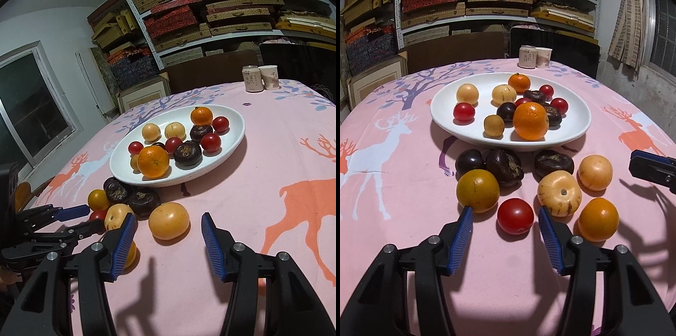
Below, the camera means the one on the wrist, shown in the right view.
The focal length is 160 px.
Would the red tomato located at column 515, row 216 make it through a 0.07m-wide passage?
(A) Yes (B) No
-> (A)
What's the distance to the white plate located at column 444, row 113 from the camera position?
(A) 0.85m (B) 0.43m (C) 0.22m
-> (C)
